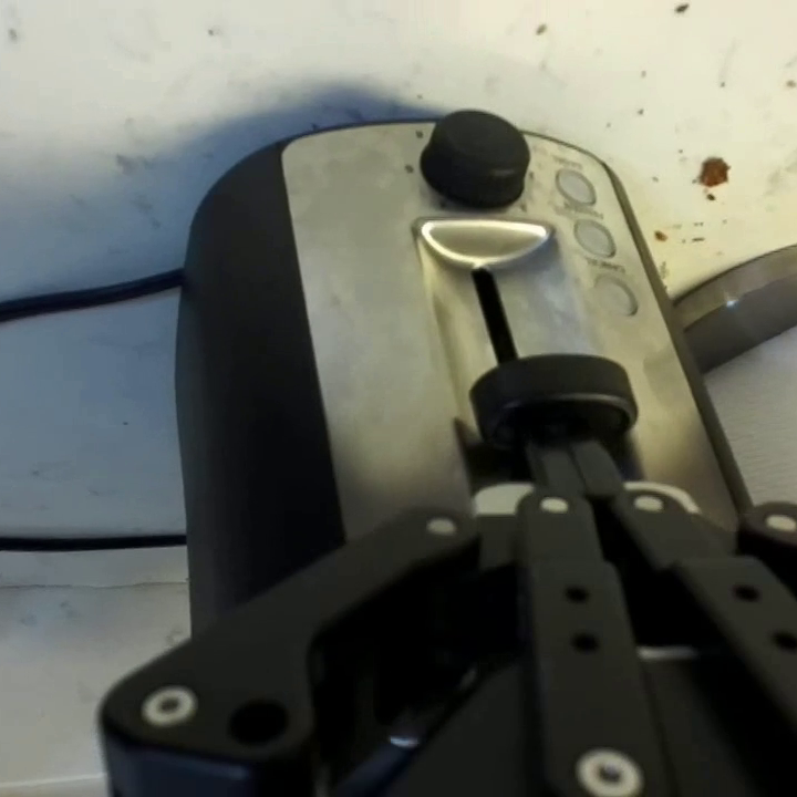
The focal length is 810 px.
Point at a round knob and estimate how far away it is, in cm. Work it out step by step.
Location: (475, 158)
Edges: (428, 143), (525, 175)
Span in the image = sqrt((525 - 428)^2 + (175 - 143)^2) = 102 px
Physical span ≈ 2.7 cm
Depth = focal length * physical span / span in the image = 810 * 2.7 / 102 = 21.4 cm
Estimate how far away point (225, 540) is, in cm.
19.5
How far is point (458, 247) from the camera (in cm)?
21.2
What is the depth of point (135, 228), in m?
0.269
